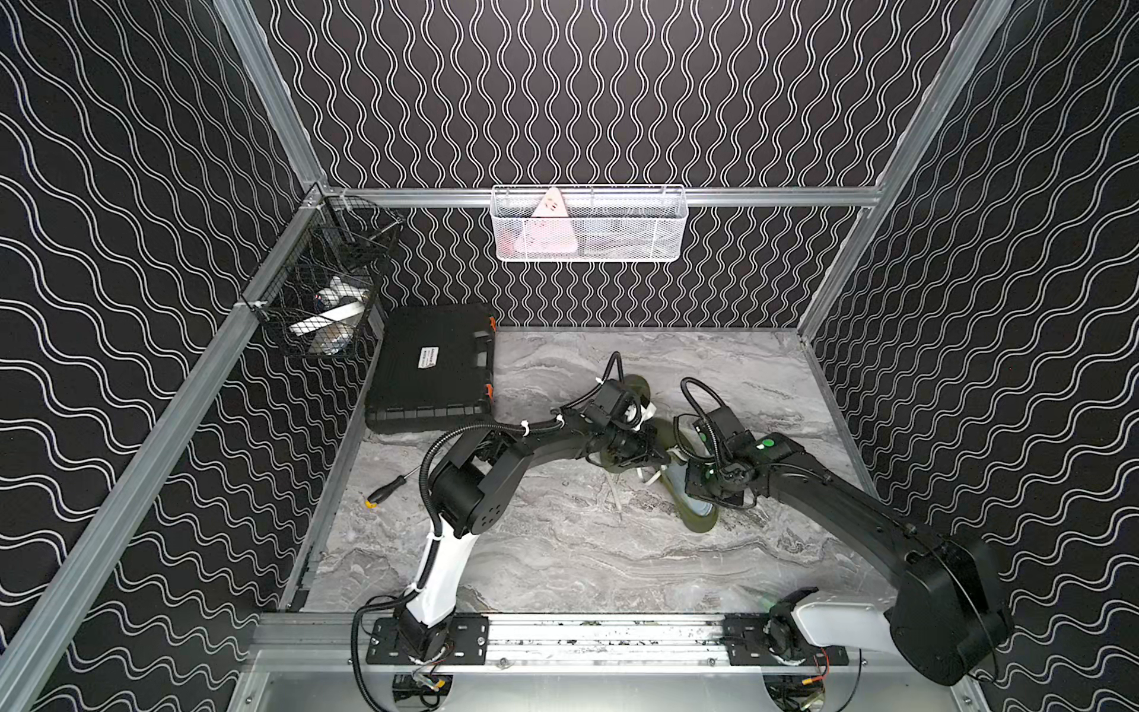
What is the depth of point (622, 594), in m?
0.810
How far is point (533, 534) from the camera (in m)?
0.882
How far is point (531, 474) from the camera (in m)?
0.972
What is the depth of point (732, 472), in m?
0.631
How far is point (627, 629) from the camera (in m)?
0.774
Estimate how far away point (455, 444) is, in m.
0.574
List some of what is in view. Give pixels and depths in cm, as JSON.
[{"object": "screwdriver black yellow handle", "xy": [372, 502], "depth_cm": 90.3}, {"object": "black tool case", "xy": [435, 367], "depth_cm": 105.9}, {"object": "pink triangle card", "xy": [546, 232], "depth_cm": 88.4}, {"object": "white wire basket", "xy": [521, 235], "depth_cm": 89.7}]
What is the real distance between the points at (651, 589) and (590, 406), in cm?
35.7
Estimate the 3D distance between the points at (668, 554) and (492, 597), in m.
0.341
